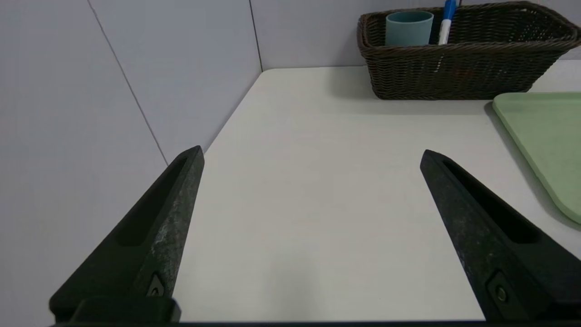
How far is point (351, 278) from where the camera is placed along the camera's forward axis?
269 millimetres

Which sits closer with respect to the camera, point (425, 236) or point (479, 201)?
point (479, 201)

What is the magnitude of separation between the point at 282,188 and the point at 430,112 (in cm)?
27.0

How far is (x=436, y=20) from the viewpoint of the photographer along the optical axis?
53.5 centimetres

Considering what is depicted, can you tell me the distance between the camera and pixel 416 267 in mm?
268

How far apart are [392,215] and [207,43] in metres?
0.357

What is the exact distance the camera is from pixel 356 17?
582 millimetres

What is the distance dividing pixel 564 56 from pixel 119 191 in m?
0.750

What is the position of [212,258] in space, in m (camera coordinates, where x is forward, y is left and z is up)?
(0.305, 0.078, -0.101)

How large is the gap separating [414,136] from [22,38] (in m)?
0.426

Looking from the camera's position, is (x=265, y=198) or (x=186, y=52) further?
(x=186, y=52)

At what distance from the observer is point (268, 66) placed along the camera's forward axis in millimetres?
686

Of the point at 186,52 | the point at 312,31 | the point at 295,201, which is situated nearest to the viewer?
the point at 295,201

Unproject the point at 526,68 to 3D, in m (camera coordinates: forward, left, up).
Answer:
(0.408, -0.337, 0.130)

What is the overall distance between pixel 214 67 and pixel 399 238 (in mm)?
369

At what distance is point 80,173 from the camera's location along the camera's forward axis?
0.246 meters

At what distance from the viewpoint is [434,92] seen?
0.473 m

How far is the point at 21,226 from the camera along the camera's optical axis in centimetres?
20.4

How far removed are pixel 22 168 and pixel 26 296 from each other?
9.2 centimetres

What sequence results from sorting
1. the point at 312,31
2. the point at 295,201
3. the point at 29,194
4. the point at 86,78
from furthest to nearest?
the point at 312,31
the point at 295,201
the point at 86,78
the point at 29,194

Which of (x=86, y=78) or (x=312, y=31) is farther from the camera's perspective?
(x=312, y=31)

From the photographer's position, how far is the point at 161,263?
0.254 ft

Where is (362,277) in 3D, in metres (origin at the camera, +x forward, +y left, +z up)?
(0.268, -0.069, -0.106)
